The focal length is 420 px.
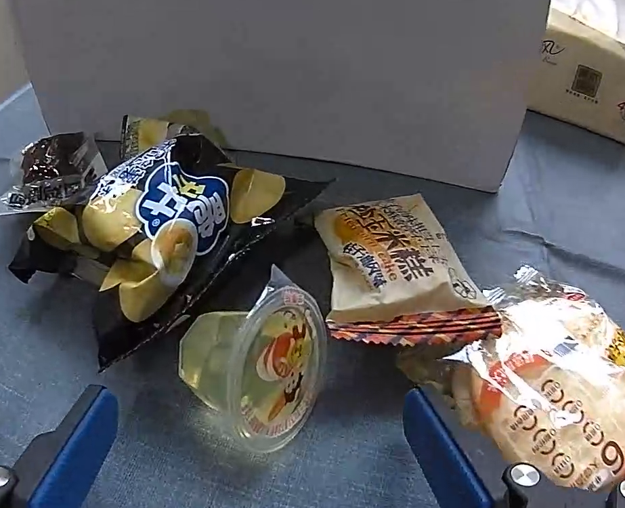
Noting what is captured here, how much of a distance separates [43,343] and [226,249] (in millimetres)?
83

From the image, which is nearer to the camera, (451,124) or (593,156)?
(451,124)

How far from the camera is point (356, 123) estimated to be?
19.7cm

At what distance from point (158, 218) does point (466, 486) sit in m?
0.12

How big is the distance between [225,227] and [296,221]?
1.83 inches

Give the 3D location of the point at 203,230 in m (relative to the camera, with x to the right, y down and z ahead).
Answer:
(-0.036, -0.008, 0.135)

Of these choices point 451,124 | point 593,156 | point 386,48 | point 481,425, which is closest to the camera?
point 481,425

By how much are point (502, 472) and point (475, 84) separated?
0.16m

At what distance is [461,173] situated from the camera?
20.5 centimetres

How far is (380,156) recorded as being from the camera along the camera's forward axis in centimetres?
20.8

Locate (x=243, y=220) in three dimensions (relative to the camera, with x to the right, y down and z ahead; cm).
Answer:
(-2.5, -1.2, 14.9)

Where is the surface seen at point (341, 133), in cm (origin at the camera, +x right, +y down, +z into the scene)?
(1.6, -6.0, 20.3)

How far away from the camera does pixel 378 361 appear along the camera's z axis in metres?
0.14

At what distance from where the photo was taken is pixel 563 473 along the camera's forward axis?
93 millimetres

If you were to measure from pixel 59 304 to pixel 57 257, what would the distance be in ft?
0.07

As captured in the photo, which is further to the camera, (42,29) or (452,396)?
(42,29)

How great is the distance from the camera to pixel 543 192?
0.698 feet

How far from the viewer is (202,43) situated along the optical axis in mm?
177

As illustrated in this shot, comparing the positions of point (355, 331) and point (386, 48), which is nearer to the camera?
point (355, 331)

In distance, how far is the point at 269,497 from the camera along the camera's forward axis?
0.352 ft

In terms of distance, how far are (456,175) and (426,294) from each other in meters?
0.10

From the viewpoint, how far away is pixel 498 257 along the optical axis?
17.6cm

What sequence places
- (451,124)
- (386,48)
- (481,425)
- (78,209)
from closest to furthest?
(481,425), (78,209), (386,48), (451,124)
